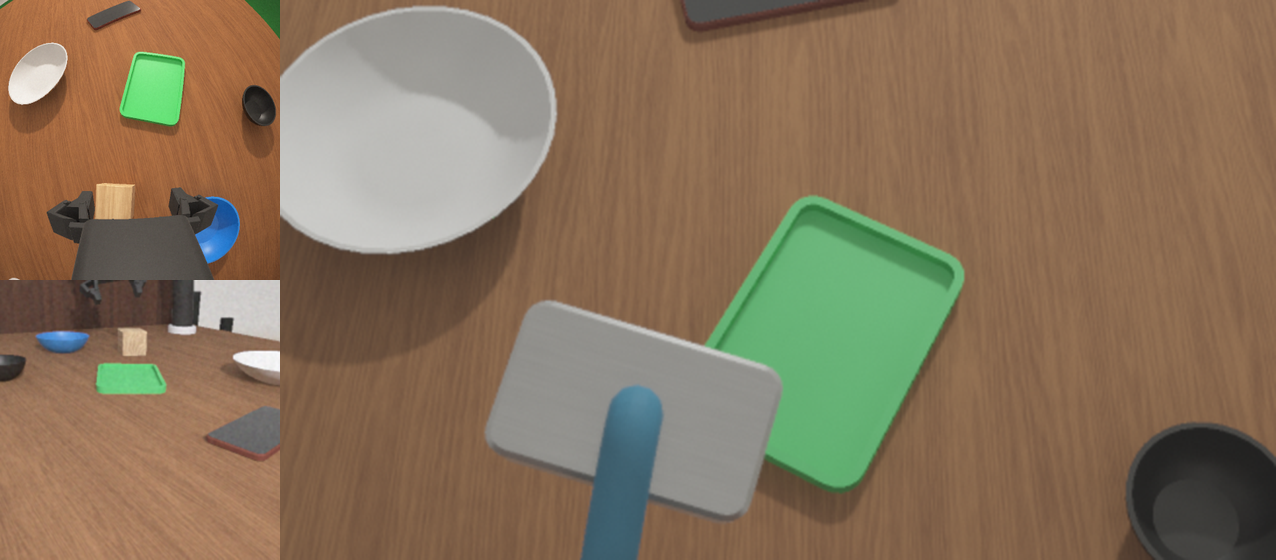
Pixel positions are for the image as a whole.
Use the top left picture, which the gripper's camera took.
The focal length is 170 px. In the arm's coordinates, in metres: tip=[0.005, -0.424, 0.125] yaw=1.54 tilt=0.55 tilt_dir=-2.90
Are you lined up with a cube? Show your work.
Cube: pixel (114, 201)
Where the gripper would land: (139, 190)
Offset right in the image ≈ -0.033 m
Offset up in the image ≈ -0.012 m
Image right, in the arm's axes = (cos(yaw), sin(yaw)) = (cos(1.54), sin(1.54)) = (0.031, 1.000)
Image up, in the arm's axes = (-sin(yaw), cos(yaw)) = (-1.000, 0.031)
Move = offset right × image right + offset up × image up = -0.033 × (0.031, 1.000) + (-0.012) × (-1.000, 0.031) = (0.011, -0.033) m
New position = tip + move = (0.005, -0.424) + (0.011, -0.033) = (0.016, -0.457) m
Distance to move = √(0.011² + (-0.033)²) = 0.035 m
Lined up (within 0.02 m)? 0.035 ≥ 0.02, so no
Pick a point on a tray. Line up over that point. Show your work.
Tray: pixel (154, 89)
Where the gripper would land: (139, 190)
Offset right in the image ≈ 0.037 m
Offset up in the image ≈ 0.183 m
Image right, in the arm's axes = (cos(yaw), sin(yaw)) = (cos(1.54), sin(1.54)) = (0.031, 1.000)
Image up, in the arm's axes = (-sin(yaw), cos(yaw)) = (-1.000, 0.031)
Move = offset right × image right + offset up × image up = 0.037 × (0.031, 1.000) + 0.183 × (-1.000, 0.031) = (-0.182, 0.043) m
New position = tip + move = (0.005, -0.424) + (-0.182, 0.043) = (-0.177, -0.381) m
Distance to move = √((-0.182)² + 0.043²) = 0.187 m
Lined up to begin with (within 0.02 m)? 0.187 ≥ 0.02, so no
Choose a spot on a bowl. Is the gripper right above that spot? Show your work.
Bowl: pixel (219, 231)
Where the gripper would land: (139, 190)
Offset right in the image ≈ 0.143 m
Offset up in the image ≈ -0.087 m
Image right, in the arm's axes = (cos(yaw), sin(yaw)) = (cos(1.54), sin(1.54)) = (0.031, 1.000)
Image up, in the arm's axes = (-sin(yaw), cos(yaw)) = (-1.000, 0.031)
Move = offset right × image right + offset up × image up = 0.143 × (0.031, 1.000) + (-0.087) × (-1.000, 0.031) = (0.091, 0.140) m
New position = tip + move = (0.005, -0.424) + (0.091, 0.140) = (0.096, -0.284) m
Distance to move = √(0.091² + 0.140²) = 0.167 m
Lined up (within 0.02 m)? 0.167 ≥ 0.02, so no
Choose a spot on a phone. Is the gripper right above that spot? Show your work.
Phone: pixel (113, 14)
Where the gripper would land: (139, 190)
Offset right in the image ≈ -0.039 m
Offset up in the image ≈ 0.434 m
Image right, in the arm's axes = (cos(yaw), sin(yaw)) = (cos(1.54), sin(1.54)) = (0.031, 1.000)
Image up, in the arm's axes = (-sin(yaw), cos(yaw)) = (-1.000, 0.031)
Move = offset right × image right + offset up × image up = -0.039 × (0.031, 1.000) + 0.434 × (-1.000, 0.031) = (-0.435, -0.026) m
New position = tip + move = (0.005, -0.424) + (-0.435, -0.026) = (-0.430, -0.450) m
Distance to move = √((-0.435)² + (-0.026)²) = 0.436 m
Lined up (within 0.02 m)? 0.436 ≥ 0.02, so no
